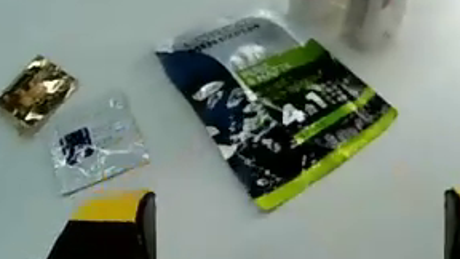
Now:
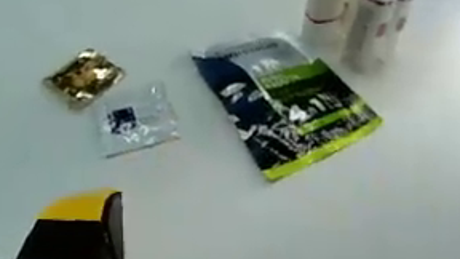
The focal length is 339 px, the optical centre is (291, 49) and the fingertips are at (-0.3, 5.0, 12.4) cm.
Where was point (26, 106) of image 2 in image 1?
out of view
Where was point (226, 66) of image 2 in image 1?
[198, 60]
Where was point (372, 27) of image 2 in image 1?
out of view
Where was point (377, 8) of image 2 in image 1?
out of view
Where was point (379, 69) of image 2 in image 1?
[386, 45]
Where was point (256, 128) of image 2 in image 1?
[240, 140]
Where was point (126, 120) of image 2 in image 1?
[81, 146]
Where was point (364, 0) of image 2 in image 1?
out of view
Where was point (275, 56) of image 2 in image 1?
[258, 41]
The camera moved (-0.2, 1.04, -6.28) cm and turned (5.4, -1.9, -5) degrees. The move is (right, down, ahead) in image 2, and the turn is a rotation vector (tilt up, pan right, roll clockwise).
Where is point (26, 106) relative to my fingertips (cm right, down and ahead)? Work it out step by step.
Same point in image 1: out of view, so can't triangulate
Depth ≈ 22.4 cm
Right of the camera ≈ -23.0 cm
Down from the camera ≈ 4.9 cm
From the fingertips = (right, down, depth) − fingertips = (-23.0, 4.9, 22.4) − (-0.3, 5.0, 12.4) = (-22.7, -0.1, 10.0) cm
Between the fingers? no
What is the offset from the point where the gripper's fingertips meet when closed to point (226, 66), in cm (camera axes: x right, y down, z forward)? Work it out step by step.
Same point in image 1: (198, 60)
Lens distortion: small
Corrected for the turn = (198, 60) rotated by (-5.4, 1.9, 5) degrees = (207, 84)
Disparity in x = 207 − 226 = -19 px
Pixels from centre = 207 − 291 = -84 px
Depth = (focal length × move right − pixels from centre × move ahead) / disparity = (339 × (-0.2) − (-84) × (-6.28)) / (-19) = (-67.8 − 527.52) / (-19) = -595.32 / (-19) = 31.3 cm
Right of the camera = (x − centre x) × depth / focal length = (226 − 291) × 31.3 / 339 = -6.0 cm
Down from the camera = (y − centre y) × depth / focal length = (66 − 49) × 31.3 / 339 = 1.6 cm
From the fingertips = (right, down, depth) − fingertips = (-6.0, 1.6, 31.3) − (-0.3, 5.0, 12.4) = (-5.7, -3.4, 18.9) cm
Between the fingers? no
